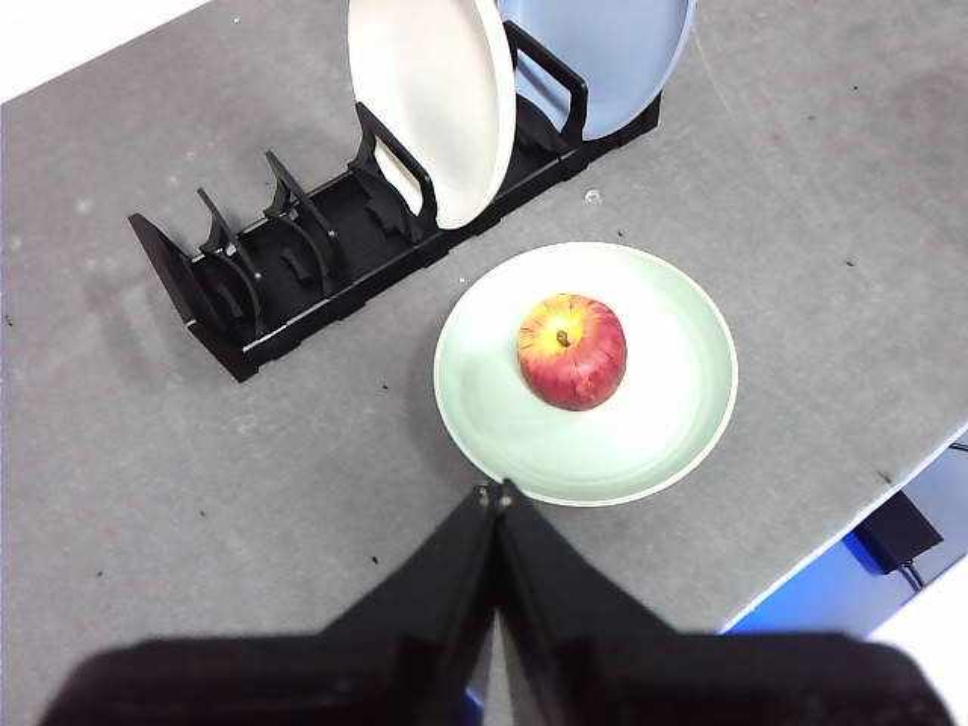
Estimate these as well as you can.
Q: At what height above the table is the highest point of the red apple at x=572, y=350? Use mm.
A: 69
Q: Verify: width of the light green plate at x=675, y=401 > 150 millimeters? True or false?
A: True
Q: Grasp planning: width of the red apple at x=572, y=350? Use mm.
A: 67
